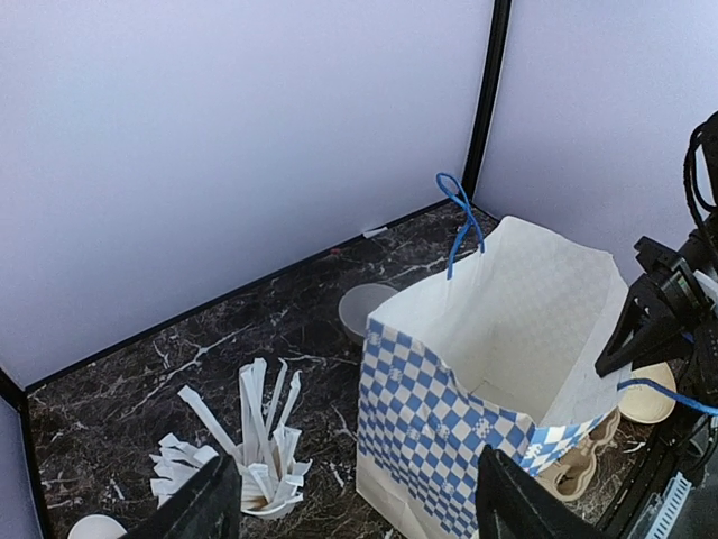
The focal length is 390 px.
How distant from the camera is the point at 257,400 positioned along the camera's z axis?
361 mm

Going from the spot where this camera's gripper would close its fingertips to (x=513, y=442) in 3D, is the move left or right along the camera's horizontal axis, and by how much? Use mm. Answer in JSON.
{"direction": "right", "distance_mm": 94}

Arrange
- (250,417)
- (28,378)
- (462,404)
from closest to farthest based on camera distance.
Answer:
(462,404)
(250,417)
(28,378)

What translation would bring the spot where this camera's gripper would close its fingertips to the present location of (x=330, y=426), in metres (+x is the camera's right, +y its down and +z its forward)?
(-0.030, 0.171, 0.437)

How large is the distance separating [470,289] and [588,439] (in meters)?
0.330

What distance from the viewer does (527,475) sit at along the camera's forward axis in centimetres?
7.3

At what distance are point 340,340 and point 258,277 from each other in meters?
0.233

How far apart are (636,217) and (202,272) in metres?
0.909

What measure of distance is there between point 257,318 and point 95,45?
51.4 centimetres

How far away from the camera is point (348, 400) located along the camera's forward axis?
0.562 metres

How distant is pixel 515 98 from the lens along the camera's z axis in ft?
2.706

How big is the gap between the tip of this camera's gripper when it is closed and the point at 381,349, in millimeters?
179

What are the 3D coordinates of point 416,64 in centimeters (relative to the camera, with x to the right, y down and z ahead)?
(13.8, -42.2, 70.3)

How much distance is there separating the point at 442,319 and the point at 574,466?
357mm

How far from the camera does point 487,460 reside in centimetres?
8.6

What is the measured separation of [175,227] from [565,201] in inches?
33.50

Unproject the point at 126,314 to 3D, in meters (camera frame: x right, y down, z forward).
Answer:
(-0.400, 0.079, 0.609)

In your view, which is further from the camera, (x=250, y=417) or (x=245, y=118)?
(x=245, y=118)

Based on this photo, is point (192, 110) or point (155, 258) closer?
point (192, 110)

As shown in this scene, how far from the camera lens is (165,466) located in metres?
0.264

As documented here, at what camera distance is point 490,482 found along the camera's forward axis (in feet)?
0.266

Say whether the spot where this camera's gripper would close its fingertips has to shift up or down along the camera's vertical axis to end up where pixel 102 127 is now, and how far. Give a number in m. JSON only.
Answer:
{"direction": "up", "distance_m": 0.251}

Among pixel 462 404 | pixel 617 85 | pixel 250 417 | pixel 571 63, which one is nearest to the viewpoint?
pixel 462 404

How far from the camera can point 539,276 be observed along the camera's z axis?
15.51 inches

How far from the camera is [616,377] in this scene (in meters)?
0.238

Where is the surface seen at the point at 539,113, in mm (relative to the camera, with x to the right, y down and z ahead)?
(452, -374, 790)

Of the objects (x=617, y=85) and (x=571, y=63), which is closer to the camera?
(x=617, y=85)
